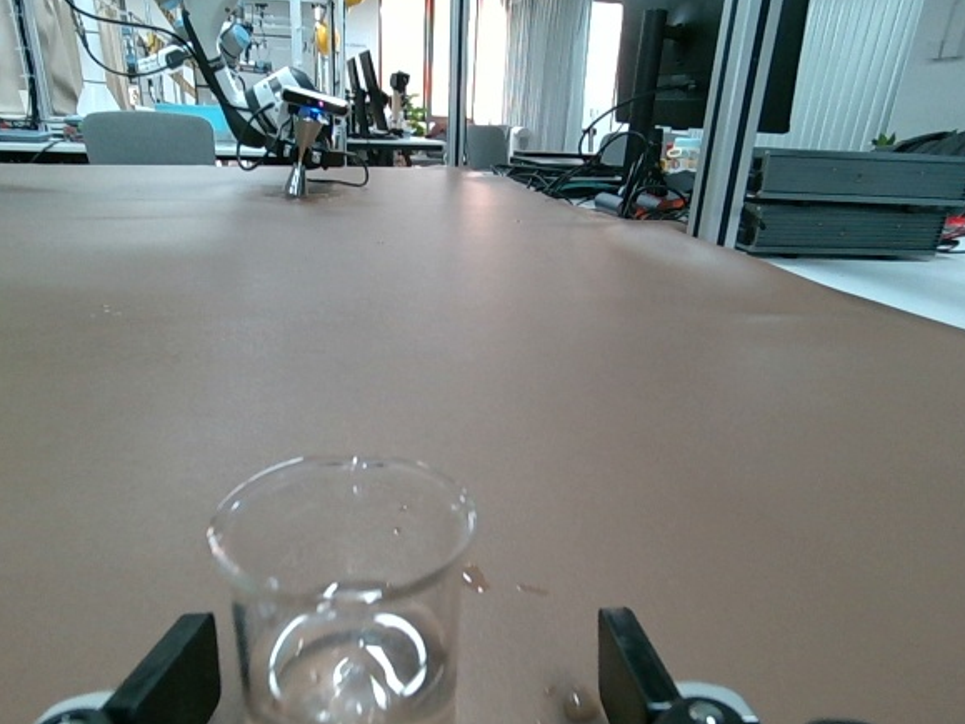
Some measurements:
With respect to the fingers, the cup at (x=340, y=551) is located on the left.
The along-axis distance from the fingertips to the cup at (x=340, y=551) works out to 43 millimetres.
